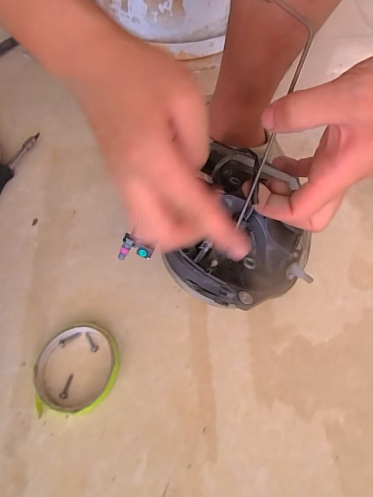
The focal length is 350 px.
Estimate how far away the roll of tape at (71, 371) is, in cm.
36.0
